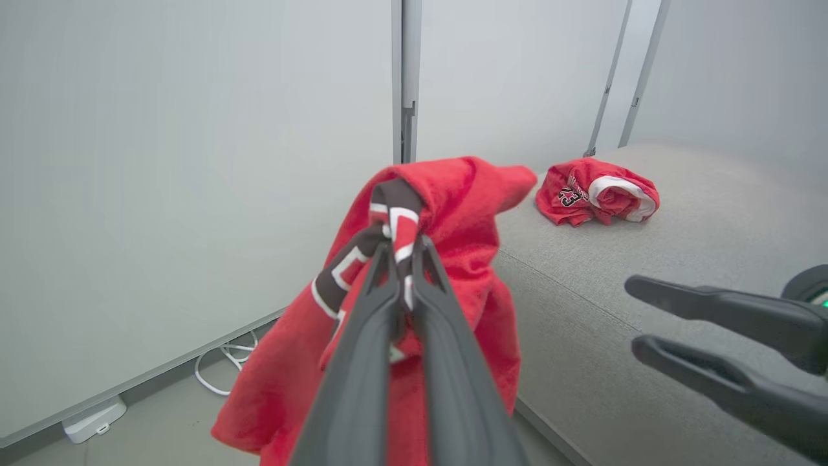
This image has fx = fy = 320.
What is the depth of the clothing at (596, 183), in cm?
50.1
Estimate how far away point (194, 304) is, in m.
0.596
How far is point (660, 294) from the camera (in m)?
0.134
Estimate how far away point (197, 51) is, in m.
0.458
